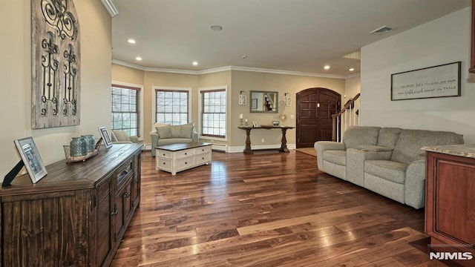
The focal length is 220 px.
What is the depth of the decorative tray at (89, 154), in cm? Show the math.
Edges: (64, 150), (101, 143)
True size: about 30.4 cm
Apparent size = sqrt((101 - 64)^2 + (150 - 143)^2) = 38 px
Distance = focal length * true size / apparent size = 220 * 30.4 / 38 = 176.0 cm
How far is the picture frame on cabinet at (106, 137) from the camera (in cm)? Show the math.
Edges: (102, 126), (109, 147)
True size: about 25.4 cm
Apparent size = sqrt((109 - 102)^2 + (147 - 126)^2) = 22 px
Distance = focal length * true size / apparent size = 220 * 25.4 / 22 = 254.0 cm
